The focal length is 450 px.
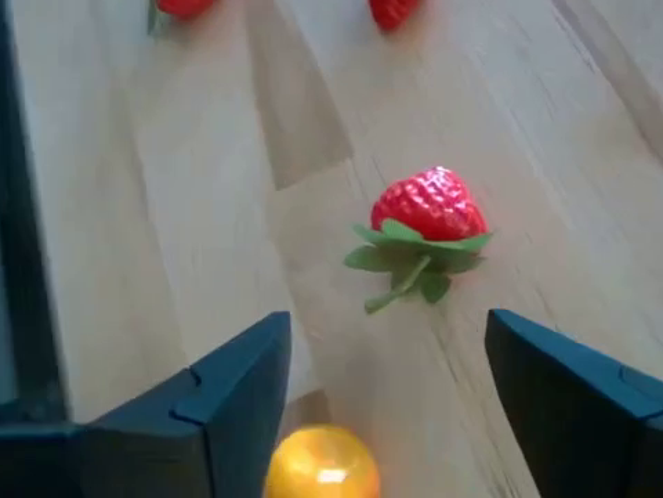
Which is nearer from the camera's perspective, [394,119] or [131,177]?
[394,119]

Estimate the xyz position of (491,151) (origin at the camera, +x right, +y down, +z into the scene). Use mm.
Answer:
(52, -31, 142)

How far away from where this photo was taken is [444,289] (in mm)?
135

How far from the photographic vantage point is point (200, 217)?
167mm

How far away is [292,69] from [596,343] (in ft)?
0.459

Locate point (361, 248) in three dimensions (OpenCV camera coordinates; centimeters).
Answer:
(1.0, 0.0, 14.5)

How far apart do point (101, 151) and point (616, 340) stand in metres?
0.199

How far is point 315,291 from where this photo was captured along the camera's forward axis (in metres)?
0.147

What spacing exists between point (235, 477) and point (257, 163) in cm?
11.8

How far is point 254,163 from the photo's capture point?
166 mm

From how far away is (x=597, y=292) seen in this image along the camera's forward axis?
12.3 cm

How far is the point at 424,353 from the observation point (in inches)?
5.22

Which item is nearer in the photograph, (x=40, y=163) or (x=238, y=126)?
(x=238, y=126)

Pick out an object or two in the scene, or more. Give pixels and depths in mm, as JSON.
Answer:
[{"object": "fruit", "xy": [322, 465], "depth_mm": 114}, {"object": "red strawberry", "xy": [428, 219], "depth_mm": 118}]

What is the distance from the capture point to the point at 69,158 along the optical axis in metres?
0.193

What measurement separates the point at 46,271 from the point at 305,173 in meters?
0.112

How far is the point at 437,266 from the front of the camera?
129mm

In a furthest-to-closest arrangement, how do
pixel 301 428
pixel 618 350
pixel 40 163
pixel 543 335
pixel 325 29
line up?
pixel 40 163
pixel 325 29
pixel 301 428
pixel 618 350
pixel 543 335
